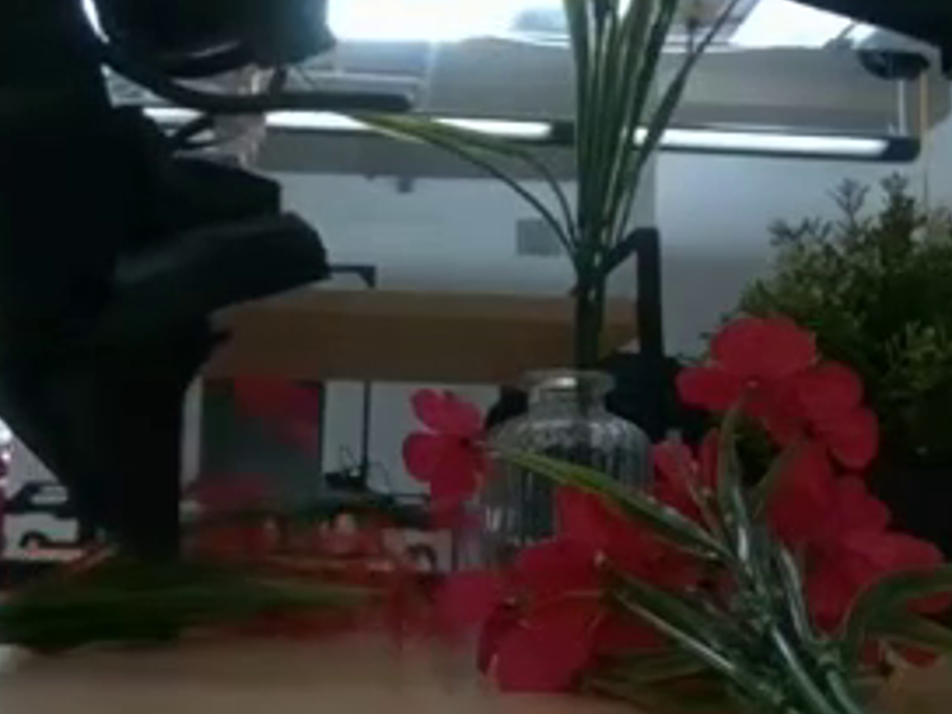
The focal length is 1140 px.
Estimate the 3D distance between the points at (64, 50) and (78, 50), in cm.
0.6
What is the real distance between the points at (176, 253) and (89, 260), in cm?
6.7
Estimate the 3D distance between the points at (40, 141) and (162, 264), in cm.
8.1
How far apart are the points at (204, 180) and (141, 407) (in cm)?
8.1
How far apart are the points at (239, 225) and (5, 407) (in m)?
0.119
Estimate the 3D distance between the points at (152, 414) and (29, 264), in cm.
6.4
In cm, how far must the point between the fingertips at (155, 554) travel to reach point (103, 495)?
2.8
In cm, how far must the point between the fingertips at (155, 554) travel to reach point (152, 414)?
5.0
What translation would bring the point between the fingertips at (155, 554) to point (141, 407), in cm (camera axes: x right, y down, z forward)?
-0.2, -5.0, -1.8
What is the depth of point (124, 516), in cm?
37.5
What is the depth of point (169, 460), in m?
0.378
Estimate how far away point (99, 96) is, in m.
0.358
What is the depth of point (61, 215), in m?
0.347
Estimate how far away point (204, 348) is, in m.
0.363
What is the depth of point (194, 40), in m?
0.357
